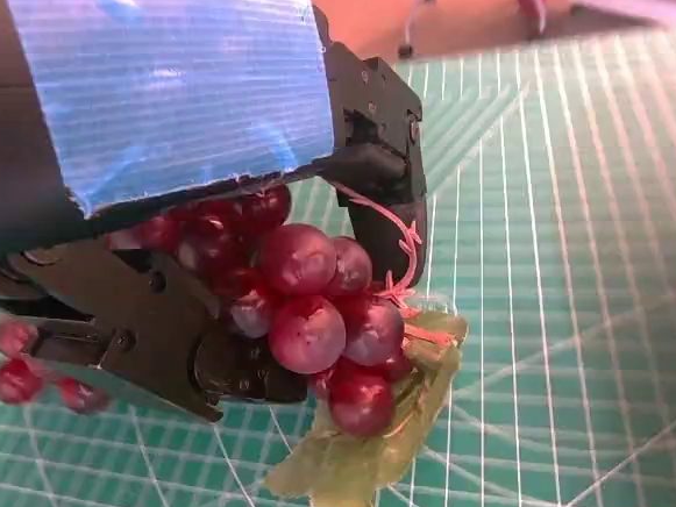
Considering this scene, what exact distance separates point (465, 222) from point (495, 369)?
69mm

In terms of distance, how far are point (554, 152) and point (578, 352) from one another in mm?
105

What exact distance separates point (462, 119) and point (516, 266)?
4.19 inches

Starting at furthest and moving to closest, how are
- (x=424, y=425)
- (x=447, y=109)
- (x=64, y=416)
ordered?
(x=447, y=109) → (x=64, y=416) → (x=424, y=425)

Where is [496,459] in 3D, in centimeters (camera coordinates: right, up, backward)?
(4.5, -5.9, -12.9)

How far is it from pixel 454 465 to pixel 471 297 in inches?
2.42

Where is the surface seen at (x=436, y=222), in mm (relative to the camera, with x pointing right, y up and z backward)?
(43, 13, -199)

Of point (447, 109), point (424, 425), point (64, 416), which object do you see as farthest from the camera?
point (447, 109)

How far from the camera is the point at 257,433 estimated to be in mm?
151

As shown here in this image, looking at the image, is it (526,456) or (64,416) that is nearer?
(526,456)

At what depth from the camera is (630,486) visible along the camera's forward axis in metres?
0.12

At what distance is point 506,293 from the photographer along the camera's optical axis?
16.6 cm

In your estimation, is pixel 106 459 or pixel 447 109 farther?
pixel 447 109

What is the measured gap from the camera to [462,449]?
13.3cm

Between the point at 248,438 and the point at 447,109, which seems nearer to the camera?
the point at 248,438

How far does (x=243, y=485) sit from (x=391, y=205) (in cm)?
9.8

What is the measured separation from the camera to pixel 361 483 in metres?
0.11

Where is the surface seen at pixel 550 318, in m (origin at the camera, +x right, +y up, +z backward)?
(0.073, -0.022, -0.156)

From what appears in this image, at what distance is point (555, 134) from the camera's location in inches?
8.69

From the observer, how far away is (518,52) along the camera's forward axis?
0.918 ft

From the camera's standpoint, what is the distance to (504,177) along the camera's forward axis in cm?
20.9

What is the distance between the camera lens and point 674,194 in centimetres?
18.0

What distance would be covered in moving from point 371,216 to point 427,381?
5.0 centimetres
